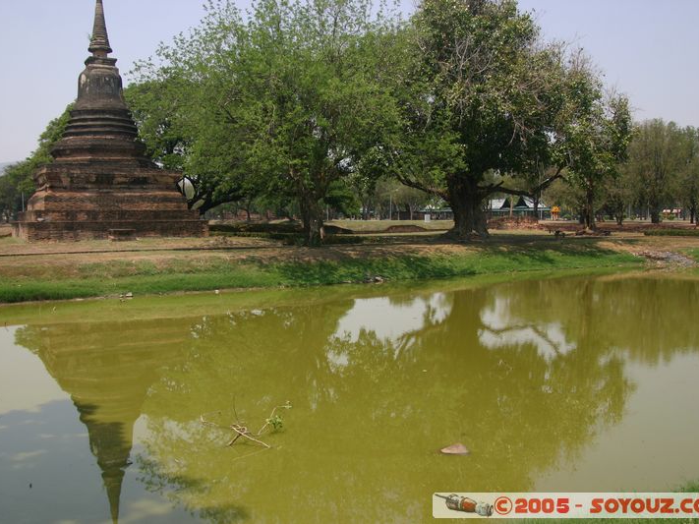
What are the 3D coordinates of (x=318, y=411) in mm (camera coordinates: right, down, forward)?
(-453, 2147, 9330)

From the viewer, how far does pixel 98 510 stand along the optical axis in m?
6.41

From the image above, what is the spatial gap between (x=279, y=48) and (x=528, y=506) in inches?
817

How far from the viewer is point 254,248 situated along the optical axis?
27.5m

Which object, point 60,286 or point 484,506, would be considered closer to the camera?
point 484,506

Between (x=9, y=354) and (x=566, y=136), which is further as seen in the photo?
(x=566, y=136)

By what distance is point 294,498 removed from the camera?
669cm

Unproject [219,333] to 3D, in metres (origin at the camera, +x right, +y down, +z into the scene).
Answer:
(-2.97, 1.64, 14.83)

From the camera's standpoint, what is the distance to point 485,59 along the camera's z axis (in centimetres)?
2937

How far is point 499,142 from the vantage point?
3089 centimetres

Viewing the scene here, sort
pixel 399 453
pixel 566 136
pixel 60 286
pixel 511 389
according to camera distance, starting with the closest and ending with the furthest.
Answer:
pixel 399 453 → pixel 511 389 → pixel 60 286 → pixel 566 136

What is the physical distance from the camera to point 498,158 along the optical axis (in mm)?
31796

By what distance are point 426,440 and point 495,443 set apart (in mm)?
845

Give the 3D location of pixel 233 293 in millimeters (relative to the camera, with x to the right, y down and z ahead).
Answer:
(-3817, 1035, 21322)

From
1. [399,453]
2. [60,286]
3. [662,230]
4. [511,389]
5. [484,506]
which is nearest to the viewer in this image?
[484,506]

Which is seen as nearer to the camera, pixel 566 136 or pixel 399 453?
pixel 399 453

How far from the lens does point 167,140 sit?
35.0 metres

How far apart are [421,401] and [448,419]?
35.3 inches

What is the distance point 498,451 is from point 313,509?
2531 mm

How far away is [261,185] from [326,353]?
17.0m

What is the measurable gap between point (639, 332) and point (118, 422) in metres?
11.5

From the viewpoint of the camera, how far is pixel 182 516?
20.7 ft

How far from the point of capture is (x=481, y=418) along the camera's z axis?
8988 millimetres
